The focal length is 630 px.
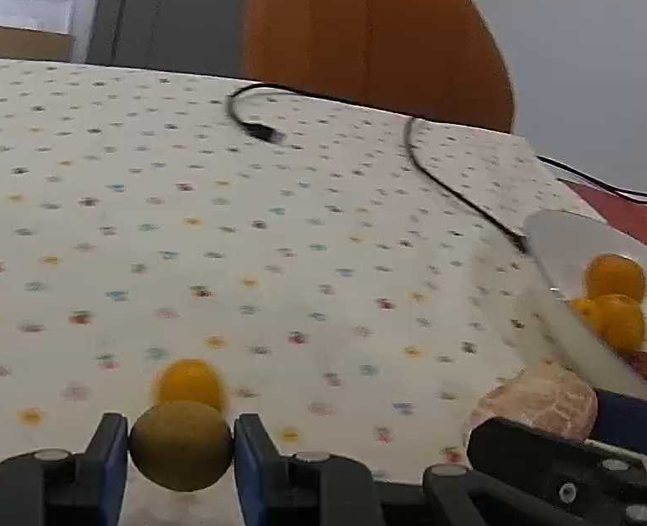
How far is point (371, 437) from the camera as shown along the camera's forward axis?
0.227 m

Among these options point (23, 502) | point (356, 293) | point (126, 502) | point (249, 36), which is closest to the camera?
point (23, 502)

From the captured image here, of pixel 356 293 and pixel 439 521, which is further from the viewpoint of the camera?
pixel 356 293

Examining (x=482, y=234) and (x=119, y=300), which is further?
(x=482, y=234)

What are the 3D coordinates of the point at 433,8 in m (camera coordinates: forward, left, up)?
(0.782, -0.159, 0.336)

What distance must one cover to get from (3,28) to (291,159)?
1.324 m

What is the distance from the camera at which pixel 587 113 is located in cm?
120.6

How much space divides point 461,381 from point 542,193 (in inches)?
13.62

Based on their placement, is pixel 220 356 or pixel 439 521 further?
pixel 220 356

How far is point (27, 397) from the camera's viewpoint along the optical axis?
0.185 m

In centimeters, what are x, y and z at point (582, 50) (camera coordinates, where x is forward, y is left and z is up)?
(121.0, -57.5, 44.6)

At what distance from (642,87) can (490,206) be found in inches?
33.17

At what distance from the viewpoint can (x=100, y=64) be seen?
5.136 ft

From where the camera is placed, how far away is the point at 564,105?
126.7cm

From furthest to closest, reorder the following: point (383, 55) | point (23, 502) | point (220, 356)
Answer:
point (383, 55) → point (220, 356) → point (23, 502)

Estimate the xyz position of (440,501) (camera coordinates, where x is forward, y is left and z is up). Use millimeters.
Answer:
(91, -19, -36)

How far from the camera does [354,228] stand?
0.357 meters

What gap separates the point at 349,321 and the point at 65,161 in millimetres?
177

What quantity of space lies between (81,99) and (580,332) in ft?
1.128

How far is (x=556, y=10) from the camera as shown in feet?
4.164

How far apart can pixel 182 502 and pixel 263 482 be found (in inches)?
3.26

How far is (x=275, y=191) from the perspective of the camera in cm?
36.5

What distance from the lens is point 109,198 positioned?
301 mm
